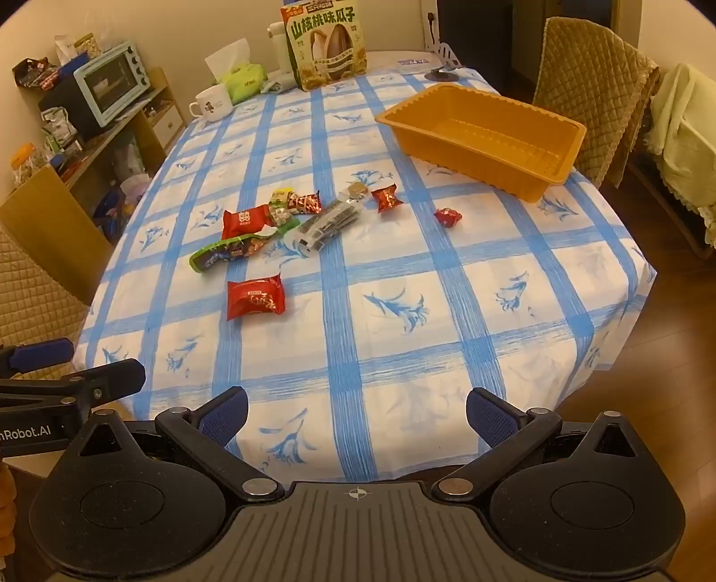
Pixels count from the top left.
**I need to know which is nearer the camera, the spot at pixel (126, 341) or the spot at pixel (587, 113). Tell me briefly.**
The spot at pixel (126, 341) is nearer.

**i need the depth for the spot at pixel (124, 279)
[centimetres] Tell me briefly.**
It's 42.2 cm away.

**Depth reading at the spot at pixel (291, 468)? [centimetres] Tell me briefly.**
About 26.2 cm from the camera.

